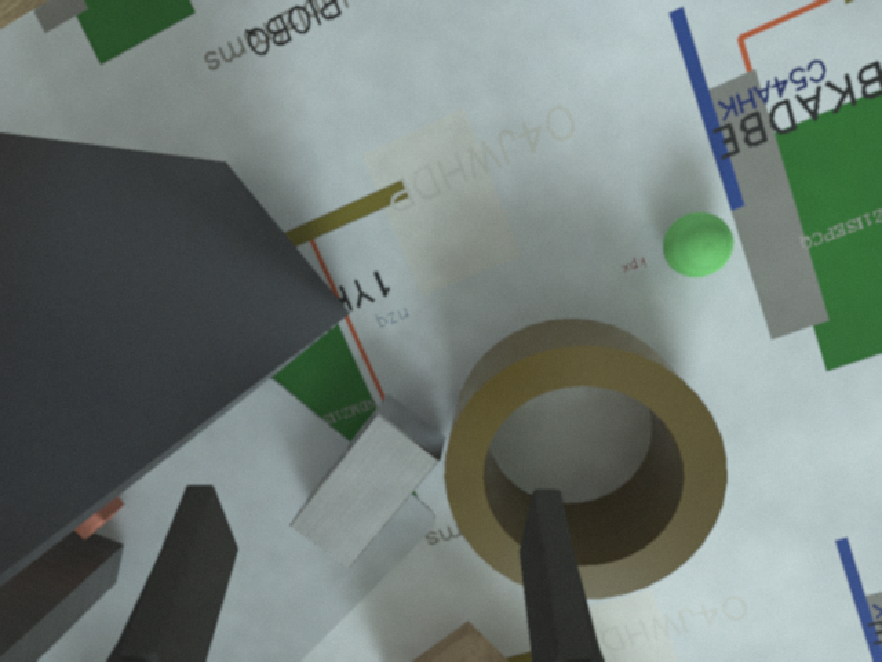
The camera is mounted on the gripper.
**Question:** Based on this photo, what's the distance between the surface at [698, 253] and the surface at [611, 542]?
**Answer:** roughly 0.123 metres

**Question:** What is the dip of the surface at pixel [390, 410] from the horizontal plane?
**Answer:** roughly 90 degrees

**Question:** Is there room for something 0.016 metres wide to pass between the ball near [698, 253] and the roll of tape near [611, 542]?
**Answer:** yes

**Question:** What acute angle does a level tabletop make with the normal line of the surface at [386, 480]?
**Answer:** roughly 90 degrees

